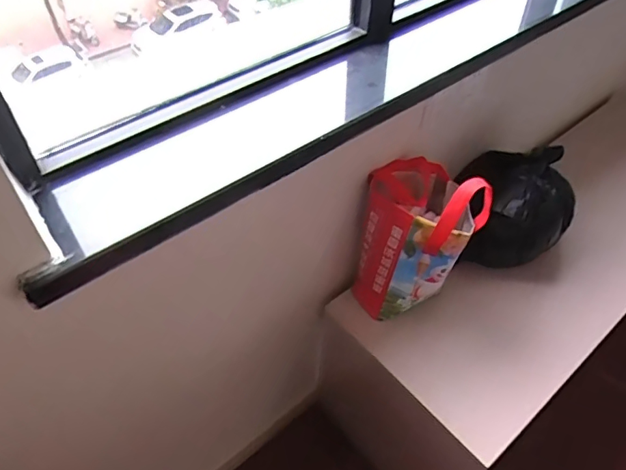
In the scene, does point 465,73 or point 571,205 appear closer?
point 465,73

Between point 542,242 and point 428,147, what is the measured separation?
29.6 cm

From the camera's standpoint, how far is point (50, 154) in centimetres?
61.8

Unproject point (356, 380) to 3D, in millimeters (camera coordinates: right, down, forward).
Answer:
(88, 294, 1036)

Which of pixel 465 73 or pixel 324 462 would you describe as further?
pixel 324 462

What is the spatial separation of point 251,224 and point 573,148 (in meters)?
0.83

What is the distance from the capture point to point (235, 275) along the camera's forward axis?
1.06 m

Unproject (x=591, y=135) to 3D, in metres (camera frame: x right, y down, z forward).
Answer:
(0.683, -0.244, 1.252)

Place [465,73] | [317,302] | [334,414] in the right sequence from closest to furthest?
1. [465,73]
2. [317,302]
3. [334,414]

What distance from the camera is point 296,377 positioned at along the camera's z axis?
117.6 cm

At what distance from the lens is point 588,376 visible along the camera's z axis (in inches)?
54.54

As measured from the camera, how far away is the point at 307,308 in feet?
3.55

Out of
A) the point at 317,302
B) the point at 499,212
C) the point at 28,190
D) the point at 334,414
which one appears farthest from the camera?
the point at 334,414

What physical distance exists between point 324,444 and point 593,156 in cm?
98.1

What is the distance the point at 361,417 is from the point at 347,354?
20.4 centimetres

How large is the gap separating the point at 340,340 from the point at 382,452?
12.28 inches

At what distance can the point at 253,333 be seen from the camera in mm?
1134

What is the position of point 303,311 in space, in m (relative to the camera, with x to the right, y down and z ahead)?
(-0.021, 0.163, 1.085)

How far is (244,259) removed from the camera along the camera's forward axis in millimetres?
1038

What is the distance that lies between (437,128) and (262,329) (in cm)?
56.2

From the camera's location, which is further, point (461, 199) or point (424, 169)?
point (424, 169)

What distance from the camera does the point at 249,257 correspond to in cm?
103.5

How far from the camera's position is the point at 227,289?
3.536ft
